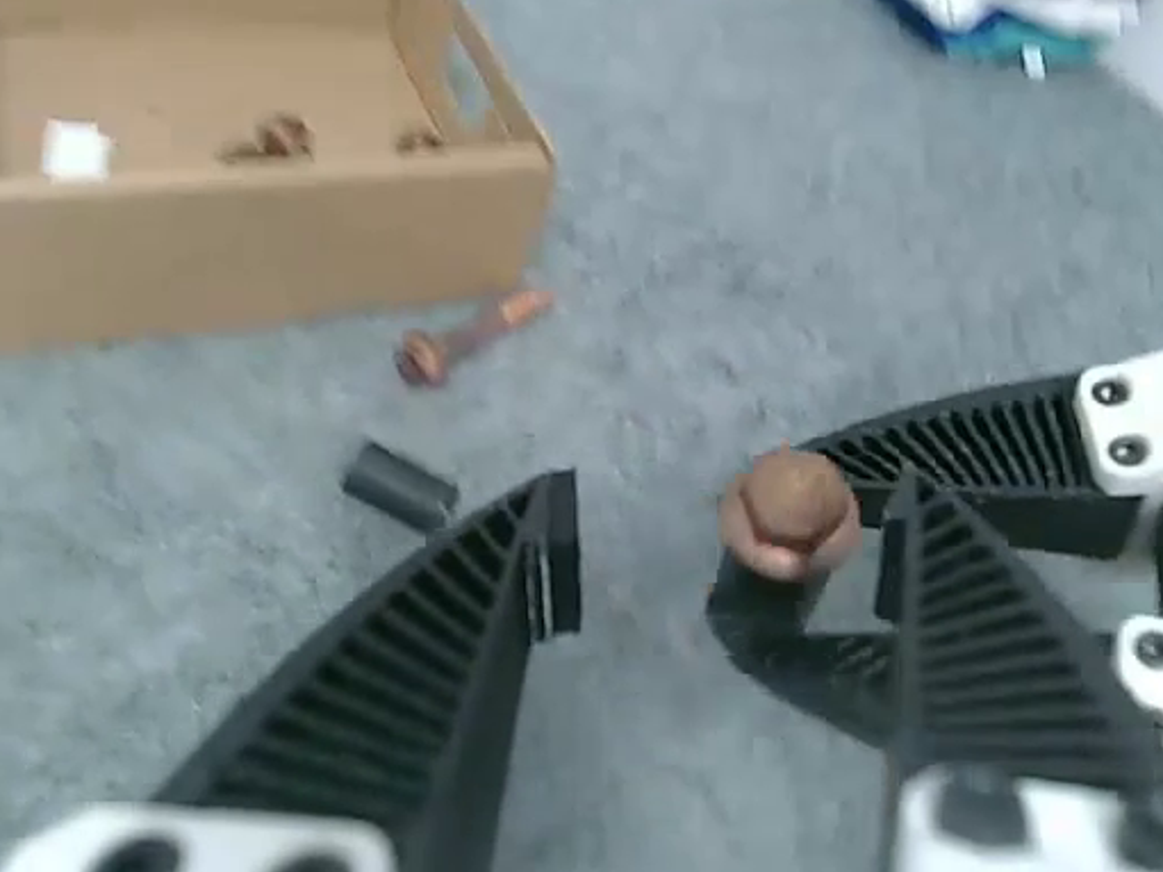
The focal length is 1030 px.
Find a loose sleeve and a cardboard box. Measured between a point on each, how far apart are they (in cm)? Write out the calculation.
Loose sleeve: pixel (399, 481), depth ≈ 28.6 cm
Cardboard box: pixel (235, 247), depth ≈ 30.4 cm
Gap across the image ≈ 8.4 cm
Depth gap = 30.4 − 28.6 = 1.8 cm
Distance = √(gap across the image² + depth gap²) = √(8.4² + 1.8²) = 8.6 cm
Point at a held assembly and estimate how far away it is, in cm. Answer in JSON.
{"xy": [784, 506], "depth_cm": 14.0}
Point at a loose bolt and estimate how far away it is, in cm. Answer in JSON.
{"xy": [469, 338], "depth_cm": 33.4}
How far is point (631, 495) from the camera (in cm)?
33.0
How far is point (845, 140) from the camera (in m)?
0.493
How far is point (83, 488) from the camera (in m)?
0.259
